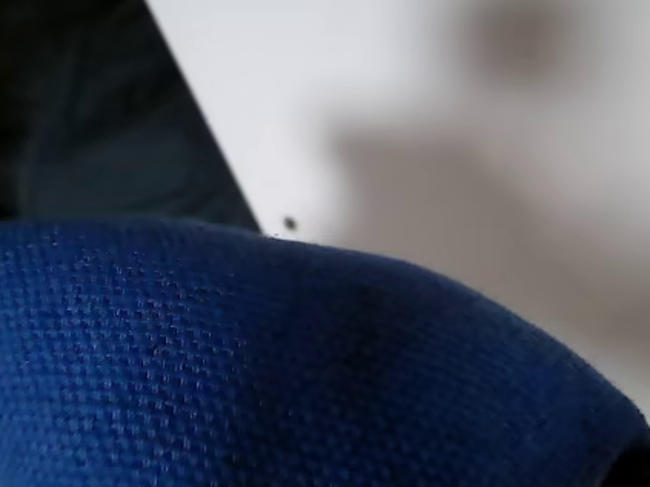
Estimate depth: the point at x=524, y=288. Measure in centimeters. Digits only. 20.3
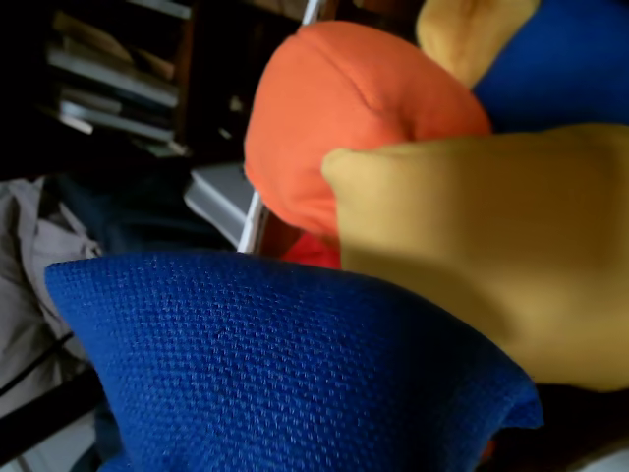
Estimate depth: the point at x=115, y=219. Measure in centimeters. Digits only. 67.6
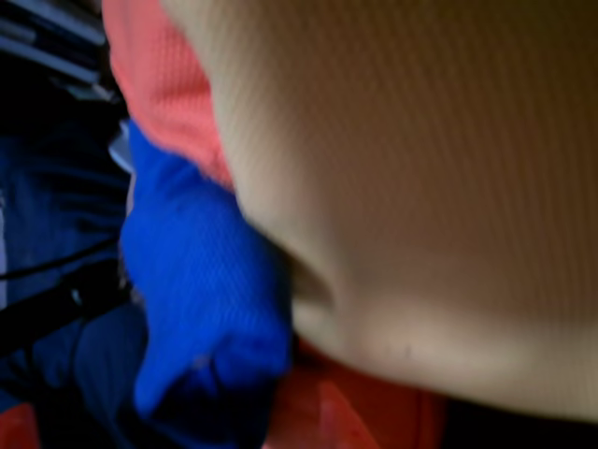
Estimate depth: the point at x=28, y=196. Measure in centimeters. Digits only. 54.2
